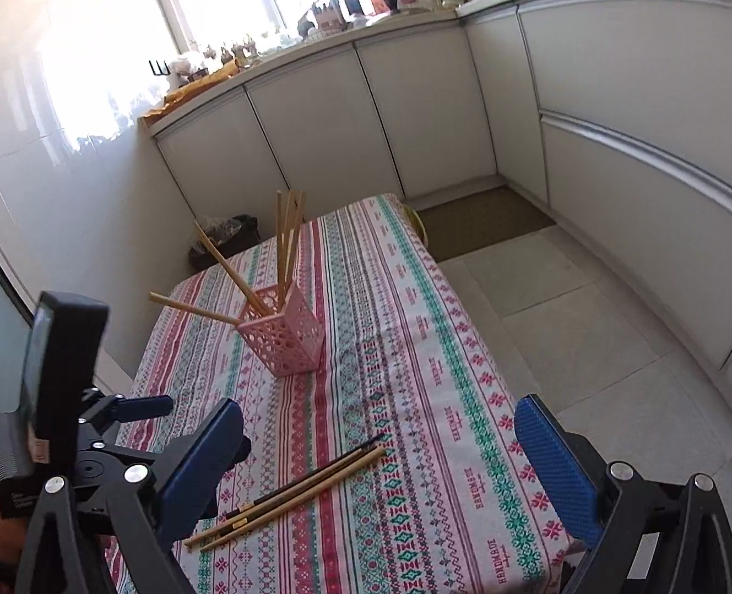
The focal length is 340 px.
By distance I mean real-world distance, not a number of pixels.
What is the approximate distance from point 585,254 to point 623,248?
0.720 feet

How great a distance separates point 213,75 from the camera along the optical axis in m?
1.06

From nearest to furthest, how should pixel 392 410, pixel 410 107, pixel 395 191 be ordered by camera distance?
pixel 392 410 → pixel 410 107 → pixel 395 191

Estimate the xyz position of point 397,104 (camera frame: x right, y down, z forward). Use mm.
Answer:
(104, -674, 1052)

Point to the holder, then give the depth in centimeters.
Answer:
[287,339], 38.8 centimeters

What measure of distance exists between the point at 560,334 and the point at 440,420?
52.6cm

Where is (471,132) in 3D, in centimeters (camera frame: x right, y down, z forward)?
(38.9, -62.1, 112.9)

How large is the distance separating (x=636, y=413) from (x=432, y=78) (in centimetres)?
116.0

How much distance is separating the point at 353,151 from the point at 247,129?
0.39 metres

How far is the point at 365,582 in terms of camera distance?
0.20 metres

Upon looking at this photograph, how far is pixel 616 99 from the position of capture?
1.447ft

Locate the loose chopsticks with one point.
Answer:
[298,489]

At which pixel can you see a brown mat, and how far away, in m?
(485, 218), 1.144 m

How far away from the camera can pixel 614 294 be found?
0.69 metres

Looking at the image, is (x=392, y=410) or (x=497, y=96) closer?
(x=392, y=410)

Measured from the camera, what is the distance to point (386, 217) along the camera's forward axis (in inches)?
26.32

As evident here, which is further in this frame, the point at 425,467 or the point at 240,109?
the point at 240,109

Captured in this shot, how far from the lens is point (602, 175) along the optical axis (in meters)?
0.60

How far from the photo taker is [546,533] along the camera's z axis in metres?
0.19

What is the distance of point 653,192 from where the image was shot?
1.486 ft

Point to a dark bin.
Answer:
(226, 229)
